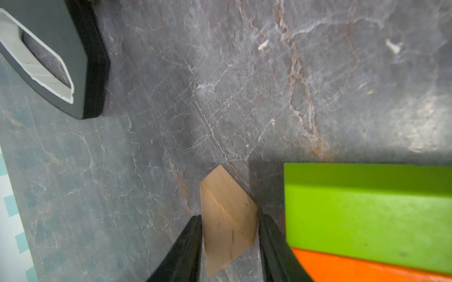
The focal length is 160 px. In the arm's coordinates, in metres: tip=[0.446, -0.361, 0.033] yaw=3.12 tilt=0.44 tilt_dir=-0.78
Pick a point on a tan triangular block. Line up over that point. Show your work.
Tan triangular block: pixel (229, 209)
Going straight down, the gripper lands at: (228, 226)
Offset right in the picture ≈ 0.002 m
Offset up in the picture ≈ 0.012 m
Picture right, in the arm's axes = (cos(yaw), sin(yaw)) = (cos(3.12), sin(3.12)) = (-1.000, 0.022)
Picture up, in the arm's axes = (-sin(yaw), cos(yaw)) = (-0.022, -1.000)
Move = offset right × picture right + offset up × picture up = 0.002 × (-1.000, 0.022) + 0.012 × (-0.022, -1.000) = (-0.002, -0.012) m
Target = tip + move = (0.446, -0.361) + (-0.002, -0.012) = (0.444, -0.373) m
Length of the move = √((-0.002)² + (-0.012)²) = 0.012 m
Already lined up (within 0.02 m)? 0.012 < 0.02, so yes
